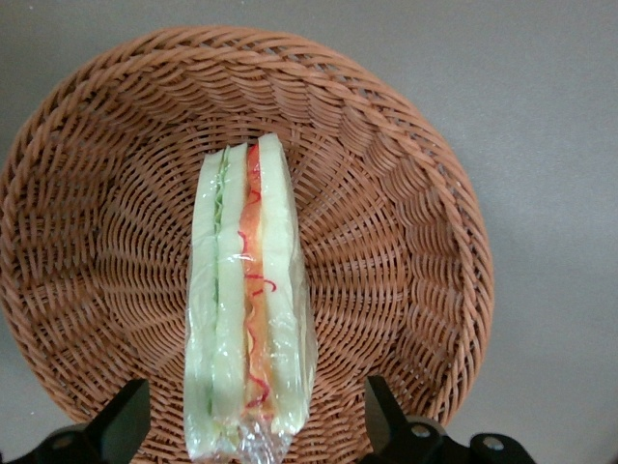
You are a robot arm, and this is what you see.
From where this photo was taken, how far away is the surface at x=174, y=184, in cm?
23.9
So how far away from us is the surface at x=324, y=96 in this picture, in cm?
18.5
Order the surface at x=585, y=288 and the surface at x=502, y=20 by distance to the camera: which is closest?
surface at x=502, y=20
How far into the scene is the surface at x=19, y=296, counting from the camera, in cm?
23.5
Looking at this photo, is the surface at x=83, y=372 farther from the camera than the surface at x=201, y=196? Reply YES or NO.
YES.
